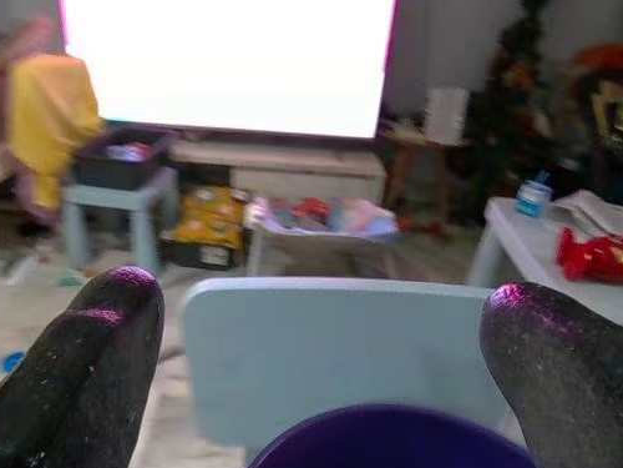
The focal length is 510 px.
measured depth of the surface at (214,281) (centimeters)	50.0
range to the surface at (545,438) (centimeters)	8.3
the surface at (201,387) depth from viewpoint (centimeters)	51.4
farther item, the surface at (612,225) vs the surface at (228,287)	surface at (612,225)
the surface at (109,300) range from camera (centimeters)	8.2
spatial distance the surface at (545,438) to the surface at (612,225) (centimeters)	118.6
